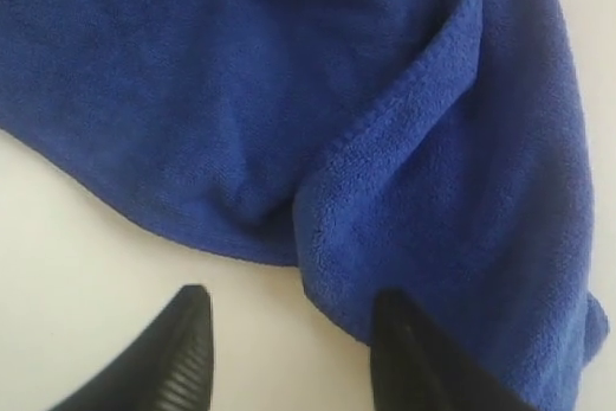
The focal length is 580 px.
The horizontal offset in the image from the tool tip to the towel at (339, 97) is 23 mm to the right.
Measured in the wrist cam image, the towel's vertical distance from the end effector's aim line is 19 mm up.
